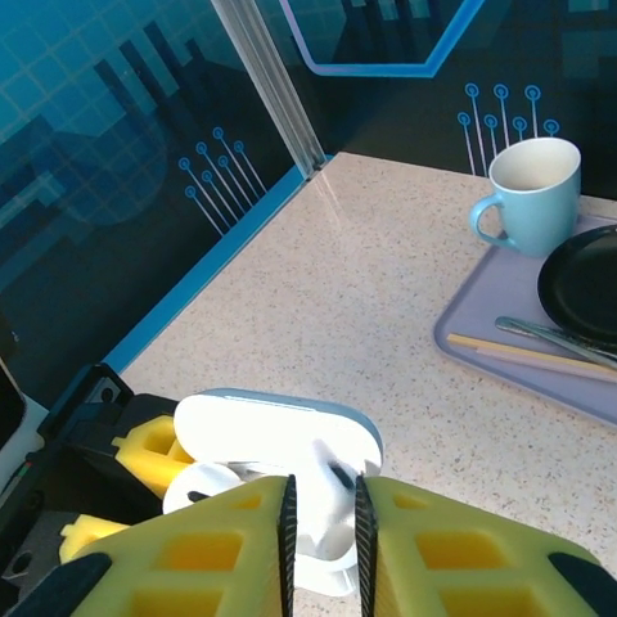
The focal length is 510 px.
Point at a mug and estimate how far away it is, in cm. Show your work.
Position in the image: (535, 174)
Edge pixels: (513, 248), (550, 138)
Apparent size = √((550 - 513)² + (248 - 138)²) = 116 px
Real size ≈ 11.4 cm
Depth = focal length × real size / apparent size = 510 × 11.4 / 116 = 50.1 cm
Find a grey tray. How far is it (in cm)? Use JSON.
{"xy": [500, 288], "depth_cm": 53.7}
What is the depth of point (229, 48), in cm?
73.9
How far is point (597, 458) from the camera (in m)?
0.403
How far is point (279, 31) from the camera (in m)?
0.723
